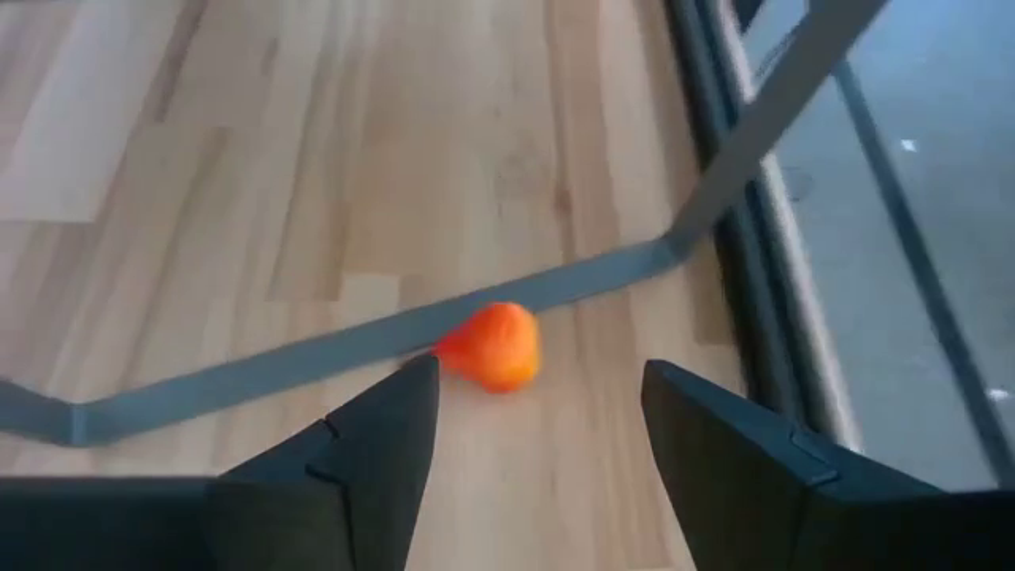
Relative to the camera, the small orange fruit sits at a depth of 169 mm.
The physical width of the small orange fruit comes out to 32 mm.
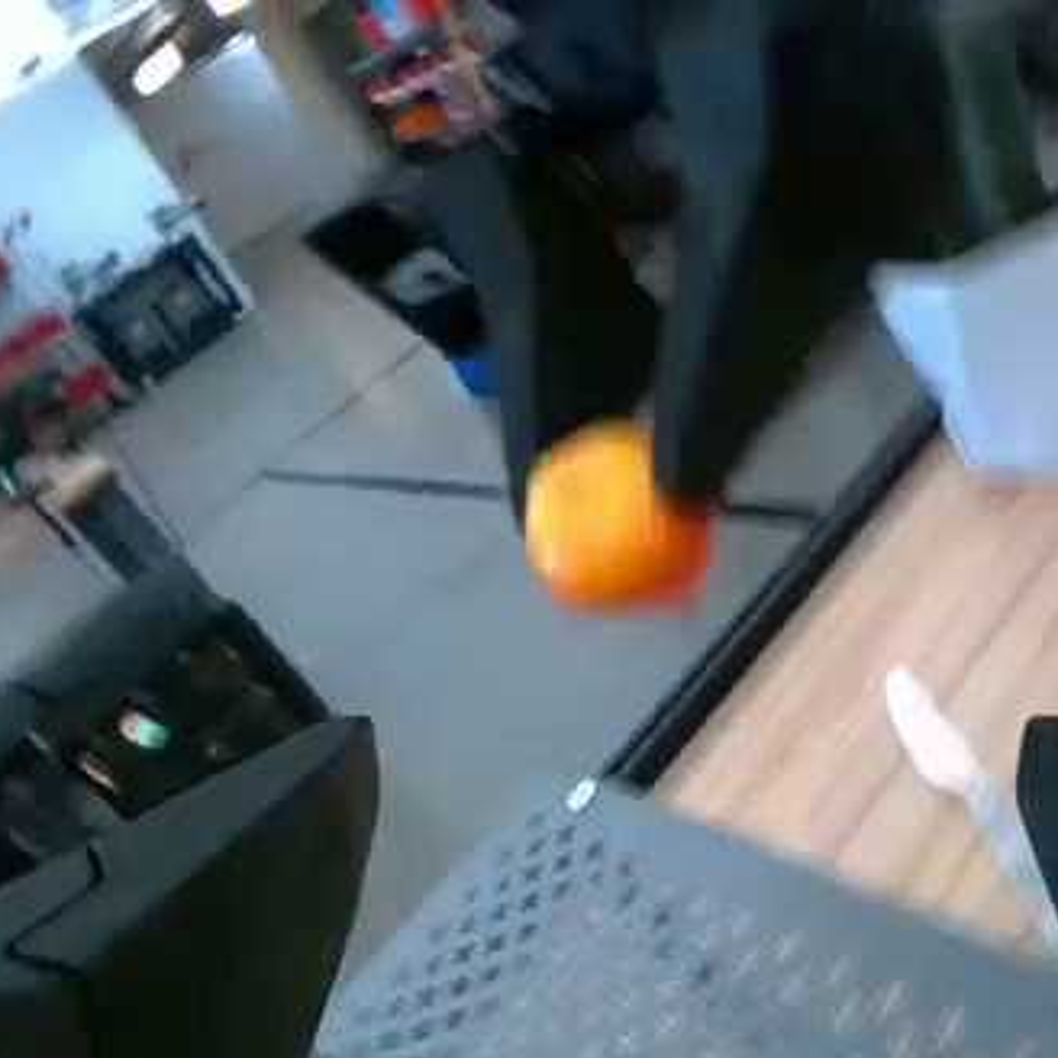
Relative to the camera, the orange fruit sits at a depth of 163 mm.
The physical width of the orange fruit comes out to 30 mm.
